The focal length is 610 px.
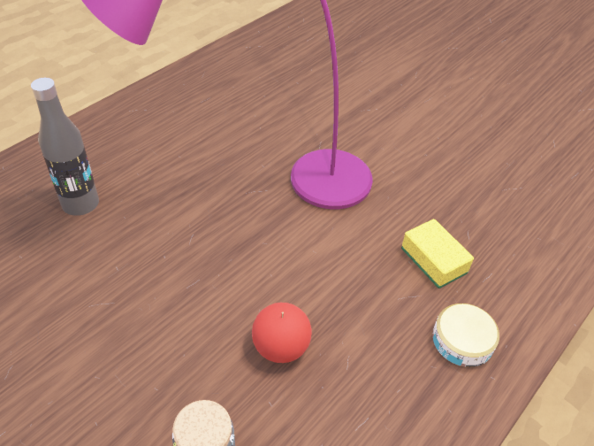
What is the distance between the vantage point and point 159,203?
3.280 feet

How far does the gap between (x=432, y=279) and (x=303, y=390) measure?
0.876 ft

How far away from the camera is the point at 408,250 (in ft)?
3.080

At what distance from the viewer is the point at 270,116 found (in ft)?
3.822

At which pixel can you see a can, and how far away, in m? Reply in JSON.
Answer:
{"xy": [466, 334], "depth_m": 0.815}

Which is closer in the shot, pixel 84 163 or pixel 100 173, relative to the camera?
pixel 84 163

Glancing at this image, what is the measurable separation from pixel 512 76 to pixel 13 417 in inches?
44.07

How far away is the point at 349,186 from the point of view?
3.347 feet

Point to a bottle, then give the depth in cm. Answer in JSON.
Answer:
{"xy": [64, 152], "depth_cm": 87.7}

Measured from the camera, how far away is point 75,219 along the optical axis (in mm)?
968

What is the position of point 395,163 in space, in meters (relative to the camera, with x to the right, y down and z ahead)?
(0.178, -0.107, 1.091)

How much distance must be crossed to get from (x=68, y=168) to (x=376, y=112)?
1.933 ft

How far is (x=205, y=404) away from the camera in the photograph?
0.666 m

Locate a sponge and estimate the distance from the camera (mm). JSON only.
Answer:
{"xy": [437, 253], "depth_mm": 903}

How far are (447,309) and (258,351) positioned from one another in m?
0.268

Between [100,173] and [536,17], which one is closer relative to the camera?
[100,173]

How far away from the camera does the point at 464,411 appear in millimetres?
778

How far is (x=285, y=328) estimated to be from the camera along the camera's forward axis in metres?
0.767

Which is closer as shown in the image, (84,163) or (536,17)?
(84,163)

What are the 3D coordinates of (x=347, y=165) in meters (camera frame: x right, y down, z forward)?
(0.089, -0.099, 1.054)
